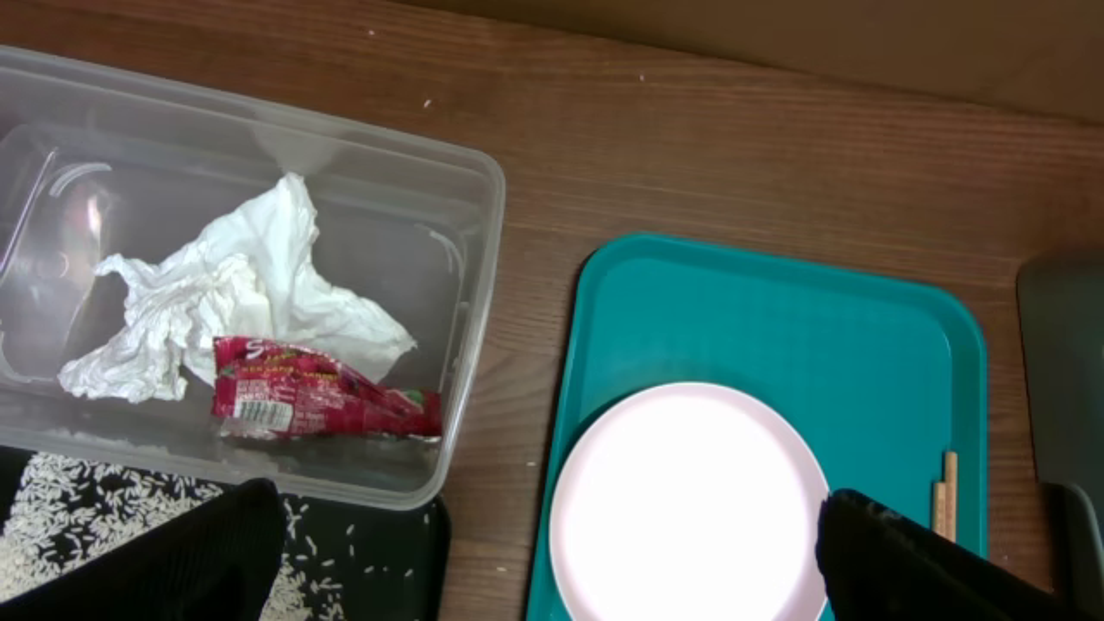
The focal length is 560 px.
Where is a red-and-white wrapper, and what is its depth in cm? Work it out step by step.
Position in the image: (288, 394)
Edge pixels: (215, 386), (434, 393)
Apparent size = sqrt((434 - 215)^2 + (393 - 386)^2) = 219 px
True size ≈ 12.5 cm
Distance = focal length * true size / apparent size = 560 * 12.5 / 219 = 32.0 cm
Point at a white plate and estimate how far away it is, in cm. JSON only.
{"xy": [692, 485], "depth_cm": 37.3}
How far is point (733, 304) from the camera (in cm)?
40.2
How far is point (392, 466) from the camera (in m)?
0.35
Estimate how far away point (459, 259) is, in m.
0.38
